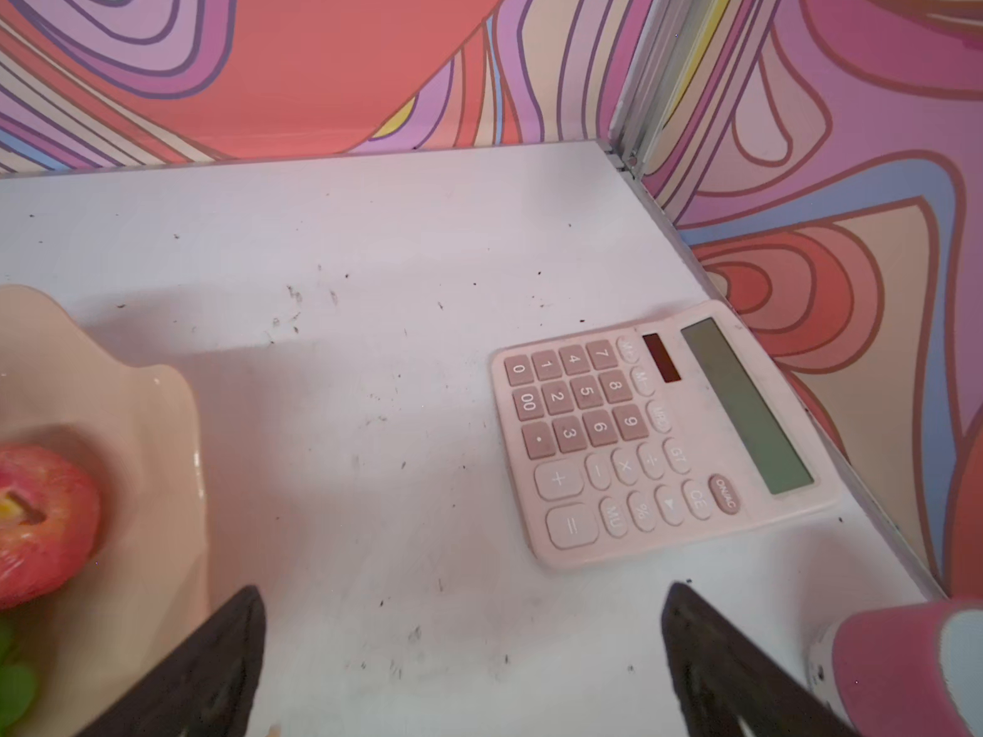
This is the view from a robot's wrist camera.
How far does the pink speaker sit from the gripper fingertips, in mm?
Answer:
188 millimeters
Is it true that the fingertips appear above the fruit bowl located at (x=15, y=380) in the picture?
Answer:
no
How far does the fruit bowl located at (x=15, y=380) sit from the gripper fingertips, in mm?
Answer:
251 millimeters
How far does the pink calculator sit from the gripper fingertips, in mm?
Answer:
185 millimeters
